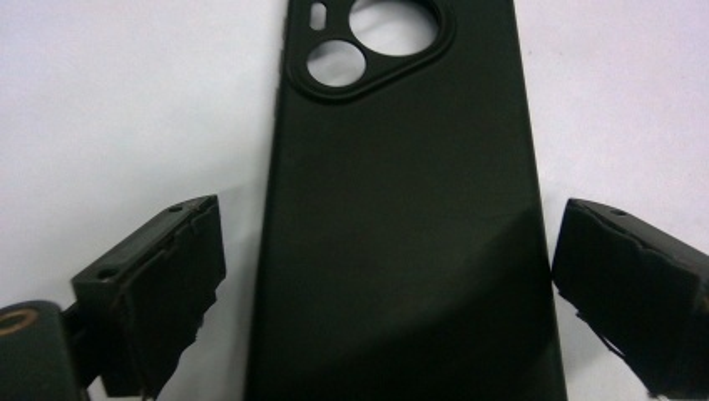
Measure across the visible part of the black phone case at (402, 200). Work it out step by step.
Real span ≈ 6.8 cm
Edge pixels: (266, 200), (539, 200)
Span in pixels = 539 − 266 = 273 px
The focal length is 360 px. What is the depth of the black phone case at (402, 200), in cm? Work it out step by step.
Depth = focal length × real span ÷ span in pixels = 360 × 6.8 ÷ 273 = 9.0 cm
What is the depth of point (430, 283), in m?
0.09
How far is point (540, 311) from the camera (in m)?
0.08
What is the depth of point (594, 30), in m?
0.13
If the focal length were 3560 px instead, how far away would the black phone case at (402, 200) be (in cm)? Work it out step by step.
Depth = focal length × real span ÷ span in pixels = 3560 × 6.8 ÷ 273 = 88.7 cm
